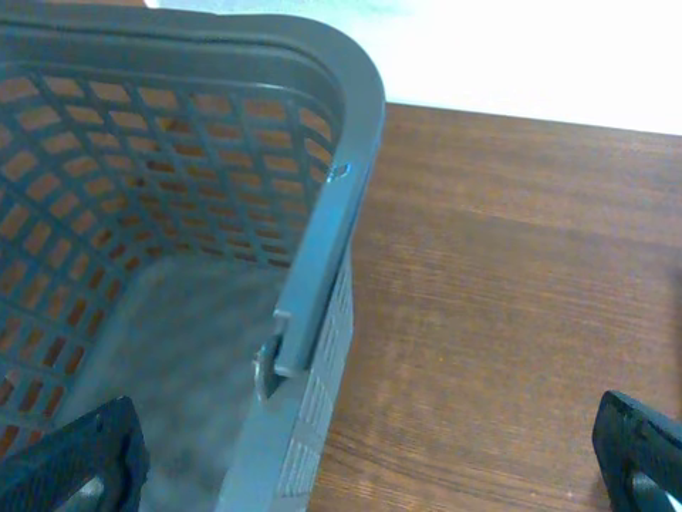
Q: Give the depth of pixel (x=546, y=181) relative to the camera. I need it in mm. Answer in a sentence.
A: I'd estimate 499 millimetres.
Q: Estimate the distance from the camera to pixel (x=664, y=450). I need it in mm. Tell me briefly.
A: Somewhere near 69 millimetres.
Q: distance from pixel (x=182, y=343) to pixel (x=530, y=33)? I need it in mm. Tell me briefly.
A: 464 millimetres or so.
